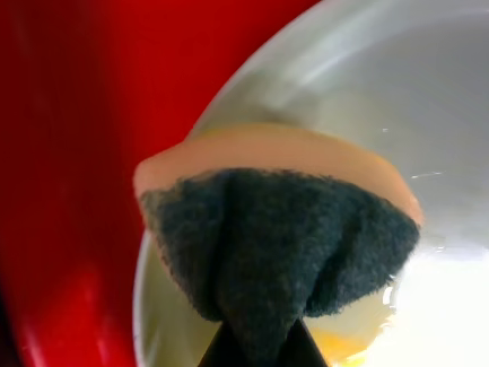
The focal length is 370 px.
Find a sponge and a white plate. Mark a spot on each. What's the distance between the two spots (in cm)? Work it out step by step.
Sponge: at (284, 239), depth ≈ 7.6 cm
White plate: at (462, 75), depth ≈ 9.5 cm
Offset in the image plane ≈ 6.3 cm
Depth offset = 9.5 - 7.6 = 1.9 cm
Total distance = √(offset in the image plane² + depth offset²) = √(6.3² + 1.9²) = 6.6 cm
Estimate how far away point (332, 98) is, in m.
0.093
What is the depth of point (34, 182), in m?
0.102
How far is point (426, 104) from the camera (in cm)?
9.7
